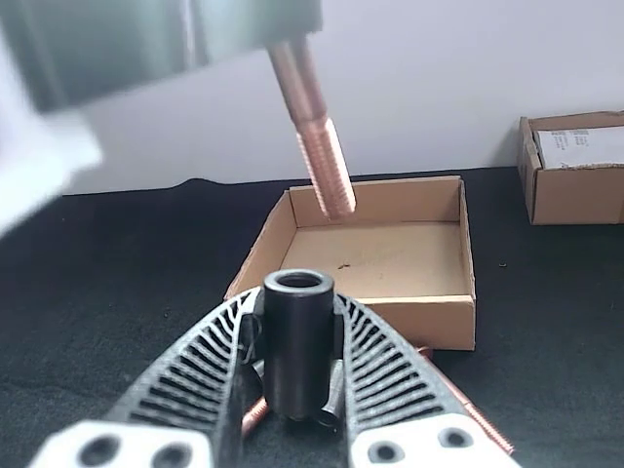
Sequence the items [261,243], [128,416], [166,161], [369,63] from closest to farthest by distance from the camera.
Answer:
[128,416] < [261,243] < [369,63] < [166,161]

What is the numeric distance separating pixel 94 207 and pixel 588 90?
621 millimetres

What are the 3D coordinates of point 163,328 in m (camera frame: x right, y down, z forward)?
(-0.121, 0.081, 0.366)

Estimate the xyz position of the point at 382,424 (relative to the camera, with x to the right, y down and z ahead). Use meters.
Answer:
(0.013, 0.036, 0.082)

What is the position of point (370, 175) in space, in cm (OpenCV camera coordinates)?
(7.1, -6.2, 51.1)

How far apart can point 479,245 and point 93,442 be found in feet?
1.09

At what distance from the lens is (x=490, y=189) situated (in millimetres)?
425

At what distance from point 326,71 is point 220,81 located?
12.4 centimetres

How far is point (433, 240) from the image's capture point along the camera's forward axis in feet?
1.22

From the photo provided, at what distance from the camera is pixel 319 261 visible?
38.2 cm

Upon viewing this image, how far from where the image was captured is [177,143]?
566mm

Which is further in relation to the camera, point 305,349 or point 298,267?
point 298,267

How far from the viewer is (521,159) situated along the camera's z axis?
429 millimetres

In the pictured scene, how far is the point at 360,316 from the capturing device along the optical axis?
121mm

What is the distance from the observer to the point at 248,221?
0.49m

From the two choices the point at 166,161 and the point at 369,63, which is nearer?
the point at 369,63

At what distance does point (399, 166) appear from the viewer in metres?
0.50

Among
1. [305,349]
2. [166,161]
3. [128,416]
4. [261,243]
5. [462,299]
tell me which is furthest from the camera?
[166,161]

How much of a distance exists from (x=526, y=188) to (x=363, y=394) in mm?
356

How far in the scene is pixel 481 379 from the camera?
0.25 metres

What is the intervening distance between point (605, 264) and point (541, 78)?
199 mm

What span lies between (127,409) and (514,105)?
0.45 m

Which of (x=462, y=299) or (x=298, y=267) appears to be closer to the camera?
(x=462, y=299)
